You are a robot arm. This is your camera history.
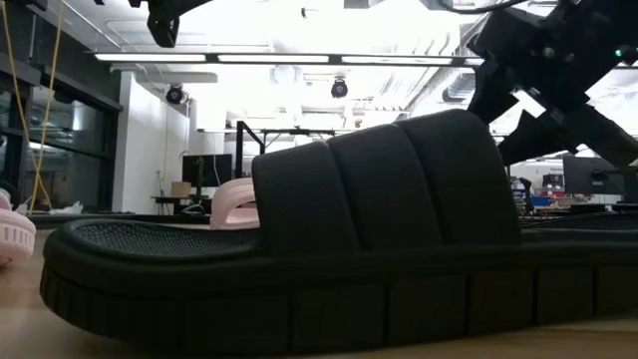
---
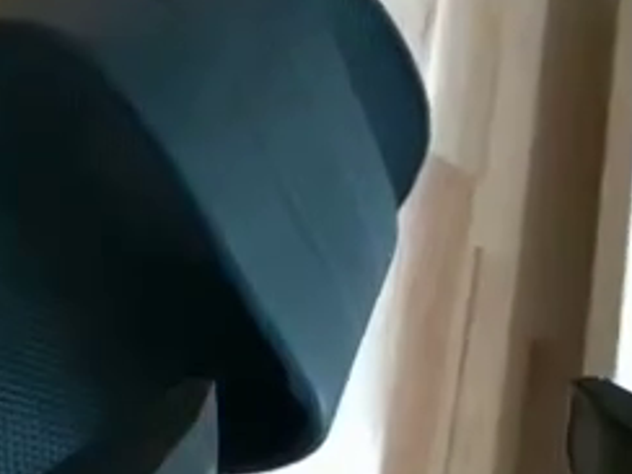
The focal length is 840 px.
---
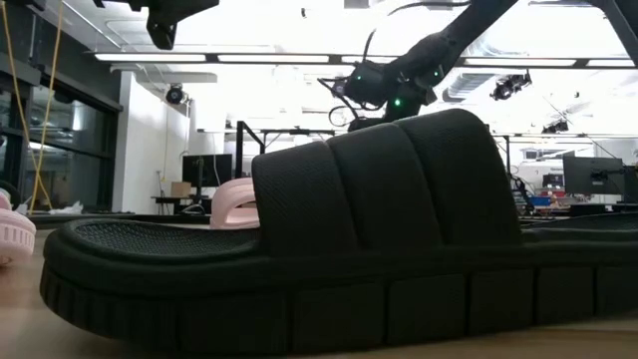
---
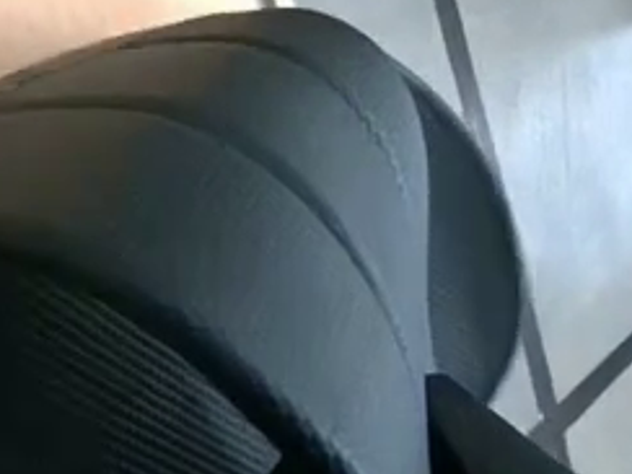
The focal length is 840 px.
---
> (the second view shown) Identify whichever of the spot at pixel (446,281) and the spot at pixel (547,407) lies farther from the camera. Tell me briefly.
The spot at pixel (547,407) is deeper.
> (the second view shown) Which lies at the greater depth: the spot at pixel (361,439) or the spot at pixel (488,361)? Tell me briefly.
The spot at pixel (488,361) is further away.
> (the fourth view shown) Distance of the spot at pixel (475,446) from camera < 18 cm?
Yep
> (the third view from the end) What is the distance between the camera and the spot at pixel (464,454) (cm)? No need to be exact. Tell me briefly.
Depth: 29 cm.
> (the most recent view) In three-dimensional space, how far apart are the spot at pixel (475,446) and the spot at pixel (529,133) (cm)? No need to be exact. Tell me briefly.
It's about 207 cm.
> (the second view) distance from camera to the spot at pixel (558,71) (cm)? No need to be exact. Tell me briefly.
Estimated at 35 cm.
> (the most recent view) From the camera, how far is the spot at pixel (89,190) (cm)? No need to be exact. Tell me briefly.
I'd say 8 cm.
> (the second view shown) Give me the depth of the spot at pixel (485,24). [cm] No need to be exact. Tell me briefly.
Its depth is about 31 cm.
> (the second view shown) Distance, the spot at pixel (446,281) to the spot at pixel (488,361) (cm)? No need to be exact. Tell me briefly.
It comes to 4 cm.
